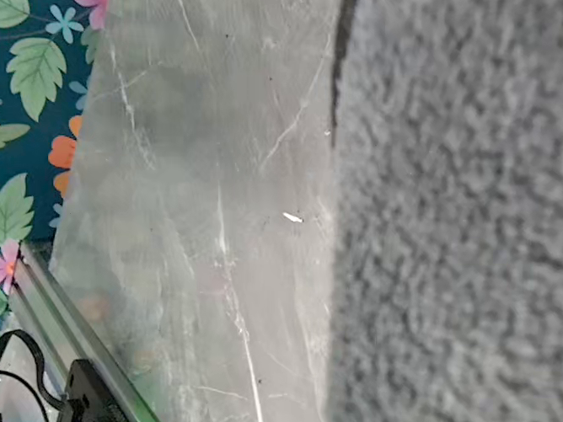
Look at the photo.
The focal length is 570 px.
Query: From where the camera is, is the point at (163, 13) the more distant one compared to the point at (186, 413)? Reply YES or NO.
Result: YES
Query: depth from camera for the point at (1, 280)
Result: 72.8 cm
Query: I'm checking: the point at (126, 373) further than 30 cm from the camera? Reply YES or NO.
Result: YES
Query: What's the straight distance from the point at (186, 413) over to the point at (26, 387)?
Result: 30.9 cm
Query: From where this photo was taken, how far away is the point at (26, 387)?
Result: 65.0 cm
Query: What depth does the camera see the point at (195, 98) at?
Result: 44.5 cm
